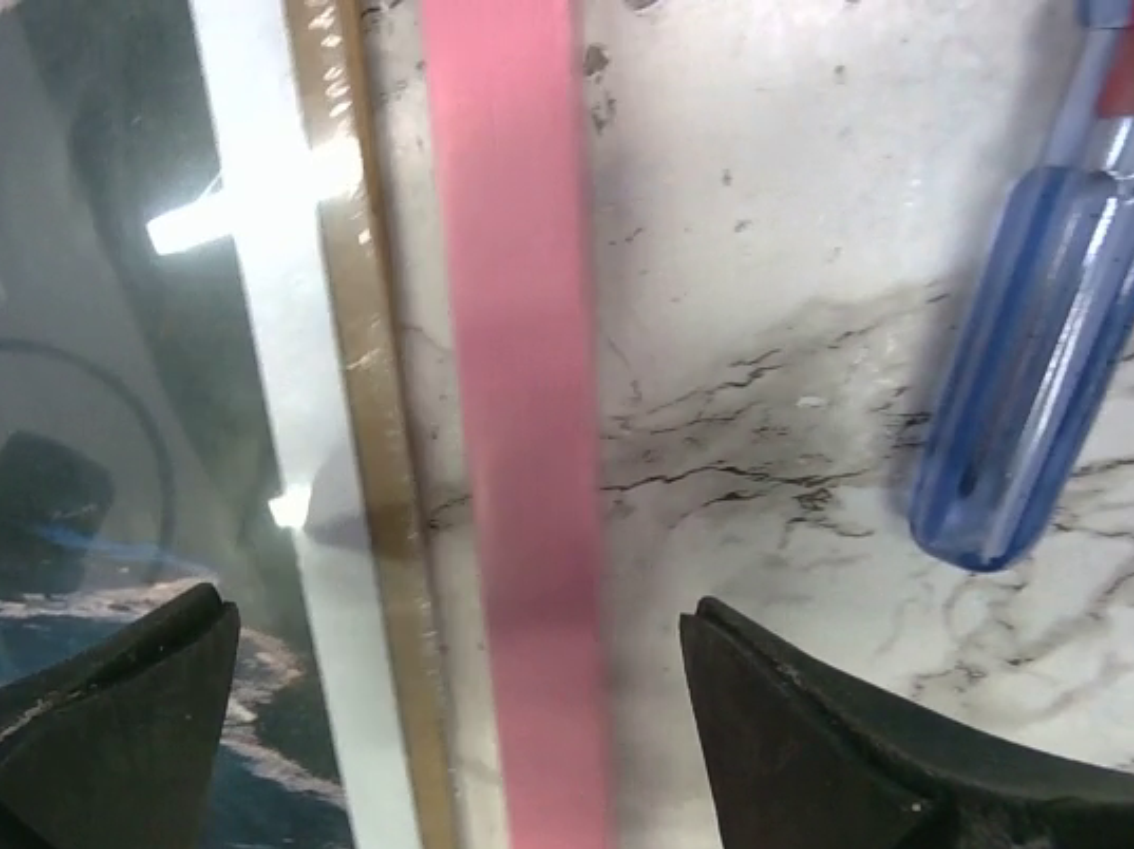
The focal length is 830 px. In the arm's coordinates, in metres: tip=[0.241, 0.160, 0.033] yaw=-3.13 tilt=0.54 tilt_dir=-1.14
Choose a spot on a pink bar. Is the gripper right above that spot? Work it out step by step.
Pink bar: at (503, 58)
Spot straight below the gripper: (470, 595)
Gap right in the image ≈ 0.008 m
Gap up in the image ≈ 0.090 m
Image right, in the arm's axes = (cos(yaw), sin(yaw)) = (cos(-3.13), sin(-3.13)) = (-1.000, -0.012)
Image up, in the arm's axes = (-sin(yaw), cos(yaw)) = (0.012, -1.000)
Move = gap right × image right + gap up × image up = 0.008 × (-1.000, -0.012) + 0.090 × (0.012, -1.000) = (-0.007, -0.090) m
Goal = tip + move = (0.241, 0.160) + (-0.007, -0.090) = (0.234, 0.070) m
Distance to move = √((-0.007)² + (-0.090)²) = 0.090 m
Lined up (within 0.02 m)? 0.090 ≥ 0.02, so no
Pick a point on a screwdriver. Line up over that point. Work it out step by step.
Screwdriver: at (1065, 284)
Spot straight below the gripper: (470, 595)
Gap right in the image ≈ 0.087 m
Gap up in the image ≈ 0.059 m
Image right, in the arm's axes = (cos(yaw), sin(yaw)) = (cos(-3.13), sin(-3.13)) = (-1.000, -0.012)
Image up, in the arm's axes = (-sin(yaw), cos(yaw)) = (0.012, -1.000)
Move = gap right × image right + gap up × image up = 0.087 × (-1.000, -0.012) + 0.059 × (0.012, -1.000) = (-0.086, -0.060) m
Goal = tip + move = (0.241, 0.160) + (-0.086, -0.060) = (0.155, 0.100) m
Distance to move = √((-0.086)² + (-0.060)²) = 0.105 m
Already lined up (within 0.02 m)? 0.105 ≥ 0.02, so no
